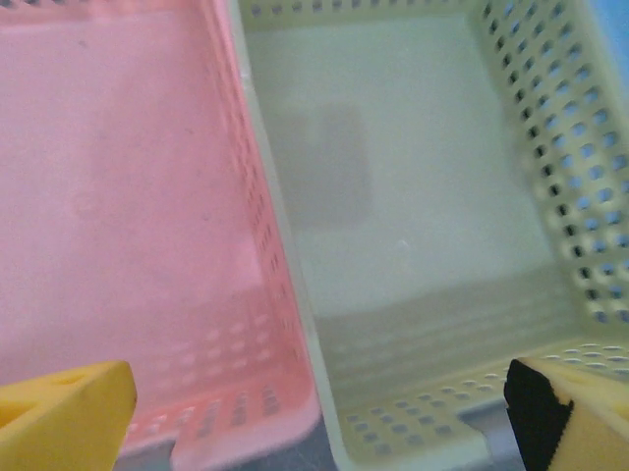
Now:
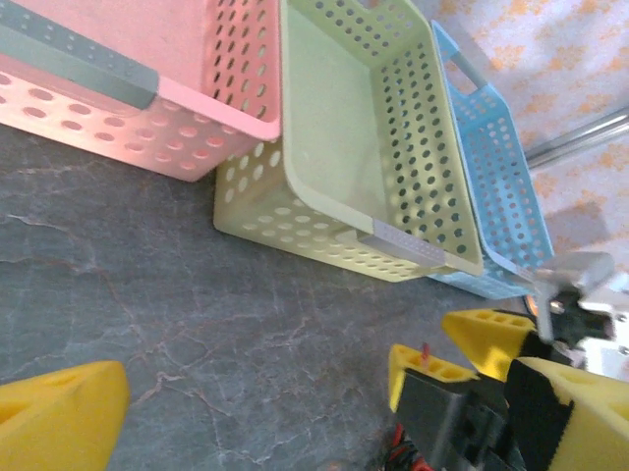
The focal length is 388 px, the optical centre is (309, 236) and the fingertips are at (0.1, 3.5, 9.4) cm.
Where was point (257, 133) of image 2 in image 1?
[288, 438]
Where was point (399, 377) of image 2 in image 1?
out of view
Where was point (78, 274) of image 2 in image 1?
out of view
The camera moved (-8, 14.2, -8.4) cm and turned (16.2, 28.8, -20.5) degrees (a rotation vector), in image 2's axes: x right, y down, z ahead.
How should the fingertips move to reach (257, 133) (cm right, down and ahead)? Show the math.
Same point in image 1: (288, 438)
Lens distortion: small
Corrected for the turn = (288, 438) rotated by (-16.2, -28.8, 20.5) degrees = (-115, 615)
Shift in y = 615 - 133 = 482 px
Pixels from centre = 615 - 236 = 379 px
Depth = (focal length · move down - pixels from centre · move ahead) / shift = (388 · 14.2 - 379 · (-8.4)) / 482 = (5509.6 - (-3183.6)) / 482 = 8693.2 / 482 = 18.0 cm
Right of the camera = (x - centre x) · depth / focal length = (257 - 309) · 18.0 / 388 = -2.4 cm
Down from the camera = (y - centre y) · depth / focal length = (133 - 236) · 18.0 / 388 = -4.8 cm
From the fingertips = (right, down, depth) - fingertips = (-2.4, -4.8, 18.0) - (0.1, 3.5, 9.4) = (-2.5, -8.3, 8.6) cm
Is that point where the fingertips would close? no
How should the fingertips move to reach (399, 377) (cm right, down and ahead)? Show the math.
Same point in image 1: out of view, so can't triangulate
Depth by eye ≈ 22.5 cm
Right of the camera = (x - centre x) · depth / focal length = (399 - 309) · 22.5 / 388 = 5.2 cm
Down from the camera = (y - centre y) · depth / focal length = (377 - 236) · 22.5 / 388 = 8.2 cm
From the fingertips = (right, down, depth) - fingertips = (5.2, 8.2, 22.5) - (0.1, 3.5, 9.4) = (5.1, 4.7, 13.1) cm
Is that point where the fingertips would close? no
